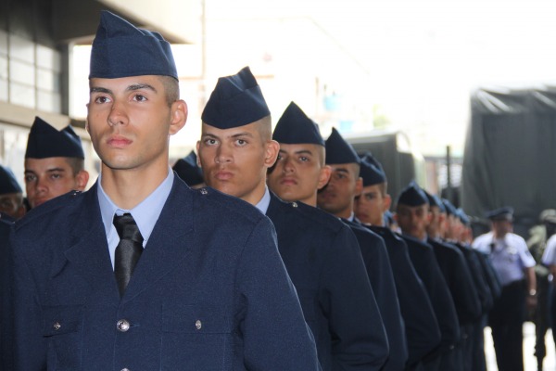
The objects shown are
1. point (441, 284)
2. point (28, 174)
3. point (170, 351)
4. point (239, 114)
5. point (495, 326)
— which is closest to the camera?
point (170, 351)

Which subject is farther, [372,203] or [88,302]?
[372,203]

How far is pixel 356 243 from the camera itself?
23.6 ft

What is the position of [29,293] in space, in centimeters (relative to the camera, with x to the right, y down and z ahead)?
(-60, 26, 434)

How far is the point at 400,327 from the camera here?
8.83 m

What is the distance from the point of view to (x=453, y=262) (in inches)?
634

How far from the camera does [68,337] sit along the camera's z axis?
4199 millimetres

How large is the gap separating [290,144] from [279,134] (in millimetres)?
133

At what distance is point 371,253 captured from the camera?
8832mm

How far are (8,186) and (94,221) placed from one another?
7.12 metres

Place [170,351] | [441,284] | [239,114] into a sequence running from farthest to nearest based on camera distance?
[441,284], [239,114], [170,351]

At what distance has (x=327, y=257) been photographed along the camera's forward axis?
23.2 feet

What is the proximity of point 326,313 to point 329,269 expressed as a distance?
8.7 inches

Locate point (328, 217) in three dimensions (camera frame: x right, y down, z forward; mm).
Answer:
(205, 130, 7247)

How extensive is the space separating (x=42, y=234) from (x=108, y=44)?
496 mm

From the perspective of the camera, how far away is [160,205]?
14.6 feet

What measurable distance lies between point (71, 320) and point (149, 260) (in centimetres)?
23

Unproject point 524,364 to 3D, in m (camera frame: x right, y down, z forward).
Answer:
(3.04, 2.22, 22.10)

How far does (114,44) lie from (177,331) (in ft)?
2.41

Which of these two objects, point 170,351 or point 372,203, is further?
point 372,203

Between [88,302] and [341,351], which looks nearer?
[88,302]

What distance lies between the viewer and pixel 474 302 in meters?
16.0

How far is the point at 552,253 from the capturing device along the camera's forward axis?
74.8 feet
